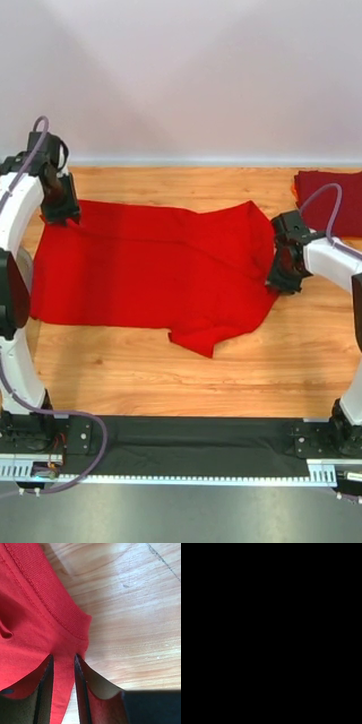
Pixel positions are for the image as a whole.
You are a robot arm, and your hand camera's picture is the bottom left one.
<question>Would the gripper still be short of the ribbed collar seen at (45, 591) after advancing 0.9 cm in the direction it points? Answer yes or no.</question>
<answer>yes</answer>
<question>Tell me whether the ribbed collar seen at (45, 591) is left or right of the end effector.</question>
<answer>left</answer>
